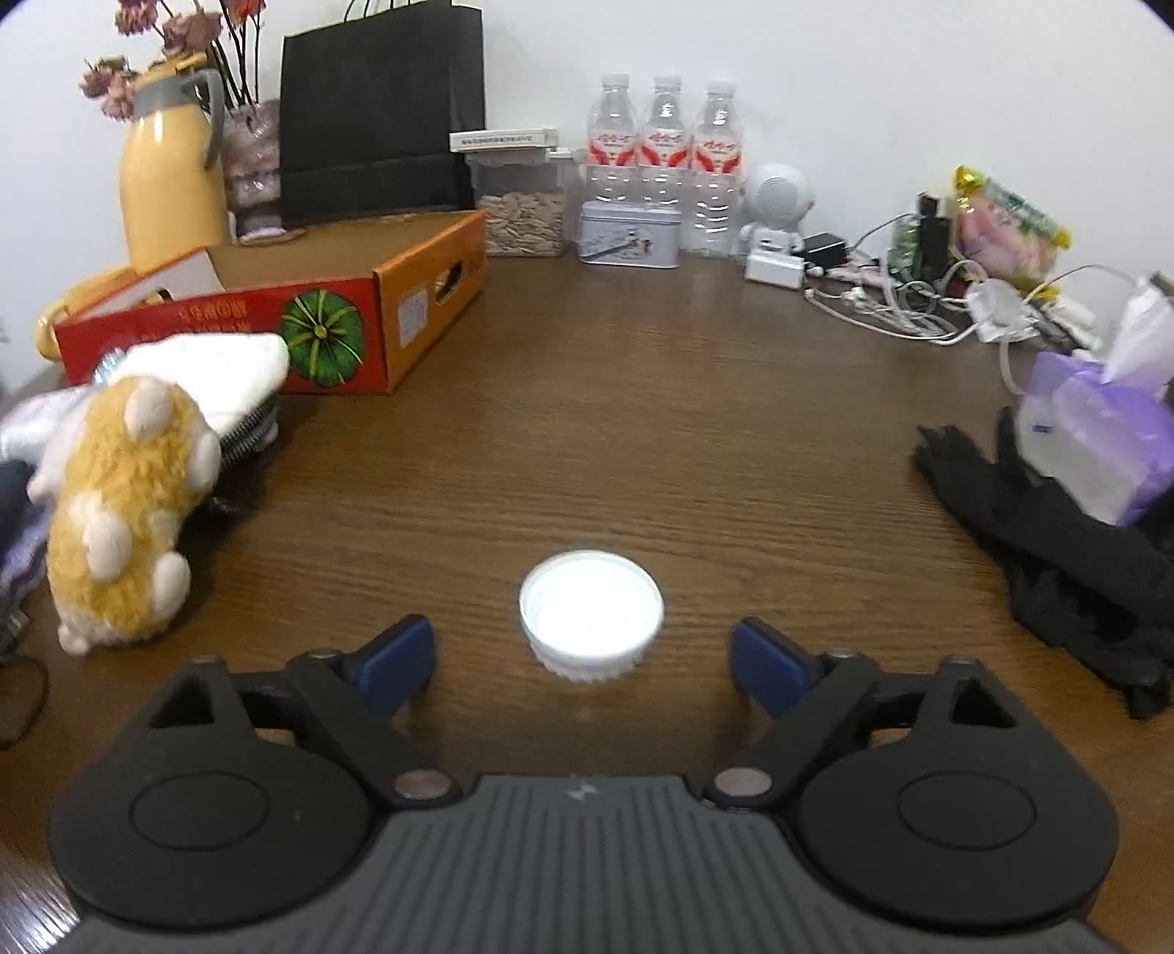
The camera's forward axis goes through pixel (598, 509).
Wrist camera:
Give the 3D coordinates of the plush toy relative to the camera origin, in cm, with the axis convention x right, y down, z forward.
=> (-15.4, -0.9, 13.7)
